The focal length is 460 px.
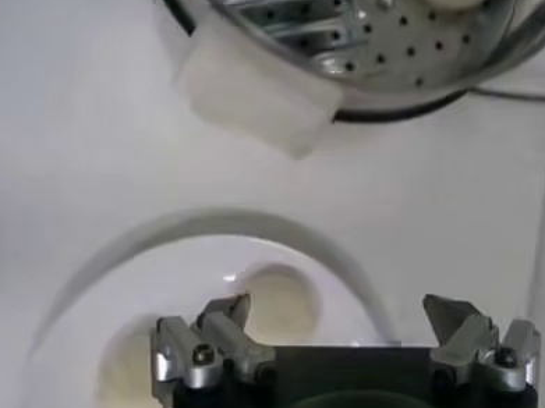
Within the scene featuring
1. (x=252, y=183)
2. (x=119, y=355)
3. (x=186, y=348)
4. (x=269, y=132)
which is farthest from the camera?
(x=252, y=183)

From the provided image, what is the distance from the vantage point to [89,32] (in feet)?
1.405

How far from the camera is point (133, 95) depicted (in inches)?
16.90

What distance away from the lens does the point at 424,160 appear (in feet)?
1.547

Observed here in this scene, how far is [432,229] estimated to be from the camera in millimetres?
466

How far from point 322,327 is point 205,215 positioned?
15.0 centimetres

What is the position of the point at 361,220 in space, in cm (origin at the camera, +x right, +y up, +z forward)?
(8.9, -1.7, 45.4)

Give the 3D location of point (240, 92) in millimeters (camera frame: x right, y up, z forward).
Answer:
(-16, 58, 243)

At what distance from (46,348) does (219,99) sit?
26.1 centimetres

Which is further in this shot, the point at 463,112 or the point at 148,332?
the point at 463,112

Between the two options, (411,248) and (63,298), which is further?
(411,248)

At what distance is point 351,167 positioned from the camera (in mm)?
458

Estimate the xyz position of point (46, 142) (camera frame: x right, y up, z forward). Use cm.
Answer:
(-19.2, 5.3, 41.4)

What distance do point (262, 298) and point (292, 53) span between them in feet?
0.810

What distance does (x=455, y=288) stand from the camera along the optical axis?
1.525 feet

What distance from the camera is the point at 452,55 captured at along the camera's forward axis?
323 millimetres

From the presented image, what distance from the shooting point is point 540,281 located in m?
0.482

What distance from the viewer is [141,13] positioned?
437 millimetres

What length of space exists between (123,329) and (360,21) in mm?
308

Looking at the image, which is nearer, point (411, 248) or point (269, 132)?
point (269, 132)

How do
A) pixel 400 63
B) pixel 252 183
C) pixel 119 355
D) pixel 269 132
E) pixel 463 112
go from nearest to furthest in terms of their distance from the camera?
1. pixel 269 132
2. pixel 400 63
3. pixel 119 355
4. pixel 252 183
5. pixel 463 112

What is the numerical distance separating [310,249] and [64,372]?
0.228 metres

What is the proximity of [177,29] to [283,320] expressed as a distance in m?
0.288
